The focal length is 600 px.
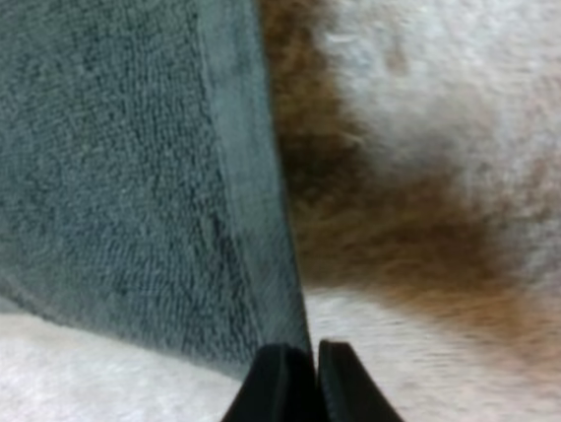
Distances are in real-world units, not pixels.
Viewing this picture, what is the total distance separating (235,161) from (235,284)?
30 millimetres

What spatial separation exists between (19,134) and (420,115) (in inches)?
4.19

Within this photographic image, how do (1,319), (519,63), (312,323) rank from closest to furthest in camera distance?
(519,63) → (312,323) → (1,319)

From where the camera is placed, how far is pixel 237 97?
13.3cm

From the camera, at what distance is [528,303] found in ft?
0.465

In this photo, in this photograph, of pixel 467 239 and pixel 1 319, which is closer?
pixel 467 239

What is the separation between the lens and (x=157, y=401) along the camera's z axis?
21.4 centimetres

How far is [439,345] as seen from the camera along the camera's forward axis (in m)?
0.156

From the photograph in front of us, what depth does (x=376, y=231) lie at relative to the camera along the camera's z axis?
154 millimetres

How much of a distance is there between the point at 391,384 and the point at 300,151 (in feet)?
0.228

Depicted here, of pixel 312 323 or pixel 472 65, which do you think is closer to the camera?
pixel 472 65

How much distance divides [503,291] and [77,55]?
0.384 ft

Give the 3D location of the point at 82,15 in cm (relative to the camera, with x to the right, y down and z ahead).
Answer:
(-4.6, -4.6, 14.1)

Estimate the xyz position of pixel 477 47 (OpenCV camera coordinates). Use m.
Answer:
(0.042, -0.035, 0.130)

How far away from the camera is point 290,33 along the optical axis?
0.480 ft

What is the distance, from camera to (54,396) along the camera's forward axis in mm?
242

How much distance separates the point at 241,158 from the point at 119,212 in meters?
0.042

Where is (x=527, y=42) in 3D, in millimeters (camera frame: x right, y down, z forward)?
(51, -35, 125)

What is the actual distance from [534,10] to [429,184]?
4.3 centimetres

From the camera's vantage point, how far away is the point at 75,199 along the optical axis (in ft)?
0.538

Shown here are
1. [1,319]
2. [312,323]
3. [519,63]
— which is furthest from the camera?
[1,319]

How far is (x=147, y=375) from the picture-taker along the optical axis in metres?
0.212
